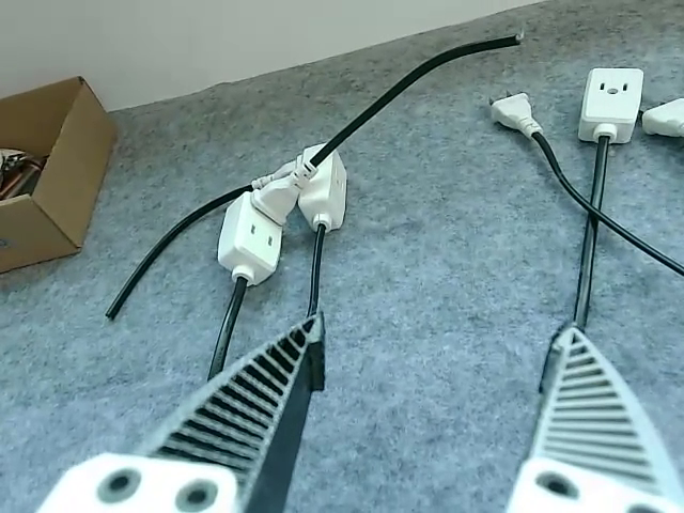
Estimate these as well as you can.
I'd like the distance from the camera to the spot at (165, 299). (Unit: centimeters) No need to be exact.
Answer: I'd estimate 27 cm.
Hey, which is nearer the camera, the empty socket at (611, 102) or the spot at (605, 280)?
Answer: The spot at (605, 280), it seems.
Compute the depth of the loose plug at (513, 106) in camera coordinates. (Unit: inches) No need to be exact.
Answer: Roughly 12 in.
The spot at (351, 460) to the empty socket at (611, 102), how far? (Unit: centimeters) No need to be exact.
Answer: Roughly 24 cm.
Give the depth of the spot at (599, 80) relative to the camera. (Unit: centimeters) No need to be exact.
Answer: It's 29 cm away.
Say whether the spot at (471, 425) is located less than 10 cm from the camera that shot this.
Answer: No.
